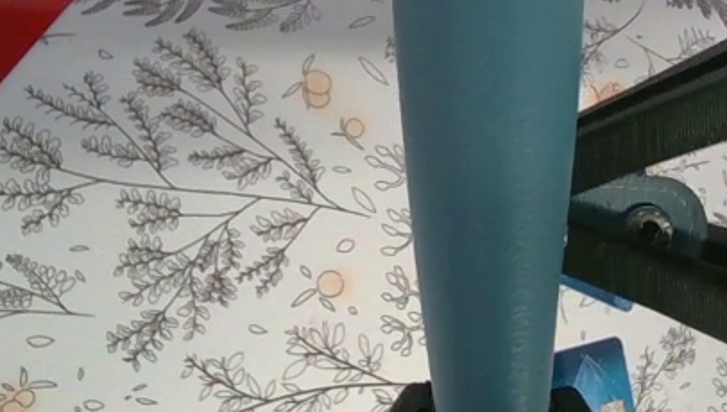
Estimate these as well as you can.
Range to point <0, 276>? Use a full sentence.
The distance from the camera to point <0, 276> is 238 mm.
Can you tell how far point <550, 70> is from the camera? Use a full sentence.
The distance from the camera to point <550, 70> is 67 mm.
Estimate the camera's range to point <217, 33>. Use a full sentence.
The estimated depth of point <217, 33> from the camera is 267 mm.
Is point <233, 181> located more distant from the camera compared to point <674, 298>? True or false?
True.
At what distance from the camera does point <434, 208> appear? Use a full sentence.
The distance between the lens and point <434, 208> is 70 mm.
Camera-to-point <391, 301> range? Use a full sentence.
In camera coordinates, point <391, 301> has a depth of 273 mm.
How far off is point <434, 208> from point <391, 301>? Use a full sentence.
The 3D distance between point <391, 301> and point <434, 208> comes to 206 mm.
